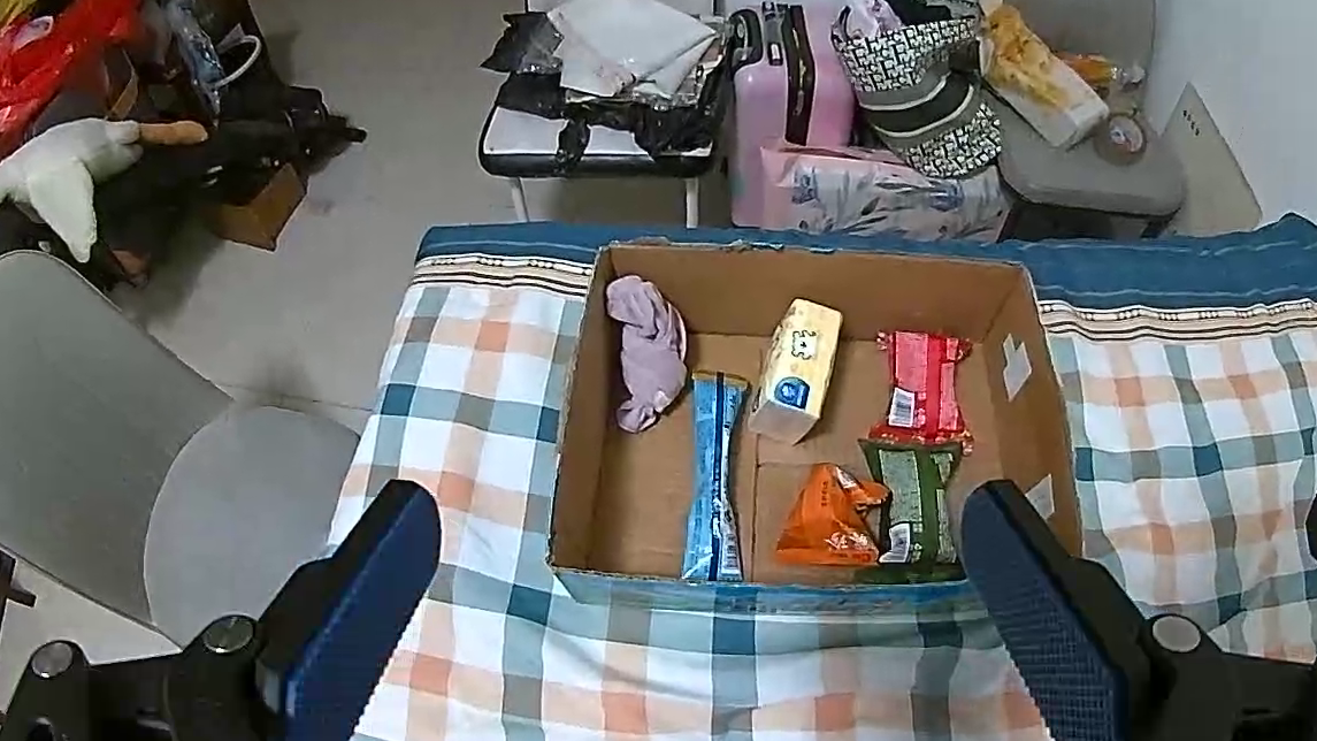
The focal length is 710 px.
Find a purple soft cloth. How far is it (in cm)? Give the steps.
Location: (655, 373)
Edge pixels: (643, 278), (654, 423)
Apparent size = √((654 − 643)² + (423 − 278)²) = 145 px
Physical size ≈ 10.8 cm
Depth = focal length × physical size ÷ apparent size = 710 × 10.8 ÷ 145 = 52.9 cm
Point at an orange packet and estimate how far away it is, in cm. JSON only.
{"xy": [827, 534], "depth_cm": 44.4}
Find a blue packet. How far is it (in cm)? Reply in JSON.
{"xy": [712, 539], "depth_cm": 45.9}
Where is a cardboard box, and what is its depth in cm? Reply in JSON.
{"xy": [252, 222], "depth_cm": 155.5}
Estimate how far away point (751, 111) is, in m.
1.23
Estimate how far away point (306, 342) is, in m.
1.43
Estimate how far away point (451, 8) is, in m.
2.24
